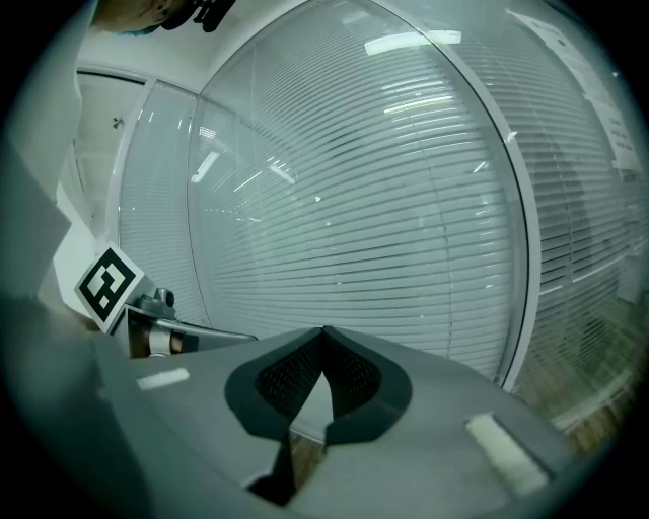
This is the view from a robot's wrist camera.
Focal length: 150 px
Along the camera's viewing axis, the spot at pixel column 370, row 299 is 13.2 in out.
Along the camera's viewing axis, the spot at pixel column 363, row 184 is 12.3 in out.
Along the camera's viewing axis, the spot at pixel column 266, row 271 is 18.4 in out.
